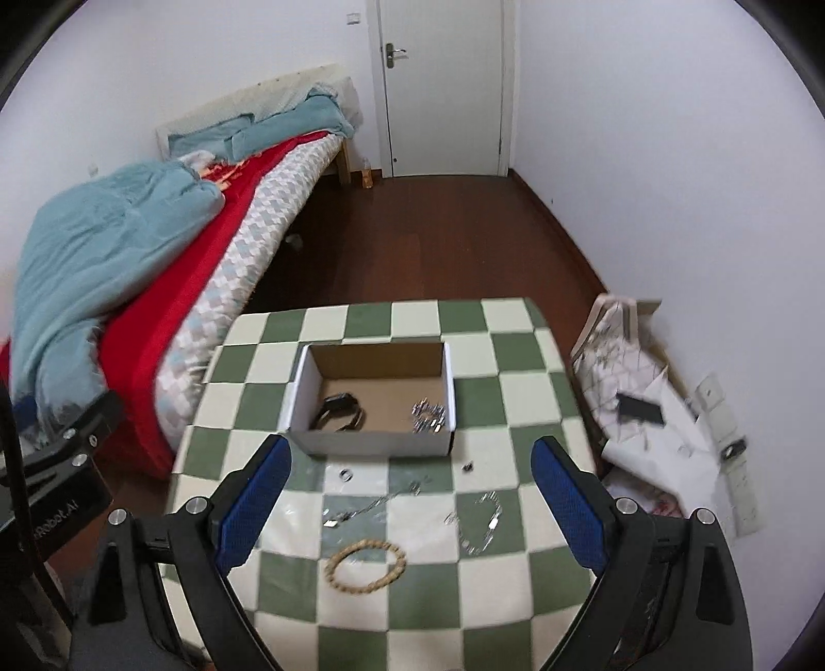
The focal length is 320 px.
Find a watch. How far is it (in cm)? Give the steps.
Location: (340, 410)
Edges: (317, 411), (364, 411)
Size in the image = 364 - 317 = 47 px
Physical size ≈ 6.2 cm
Distance from the camera = focal length · physical size / size in the image = 320 · 6.2 / 47 = 42.2 cm
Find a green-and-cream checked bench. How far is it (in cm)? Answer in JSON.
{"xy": [515, 593], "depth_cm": 25.5}
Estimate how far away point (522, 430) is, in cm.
38.4
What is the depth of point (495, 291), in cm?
124.6
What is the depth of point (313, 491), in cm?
34.5
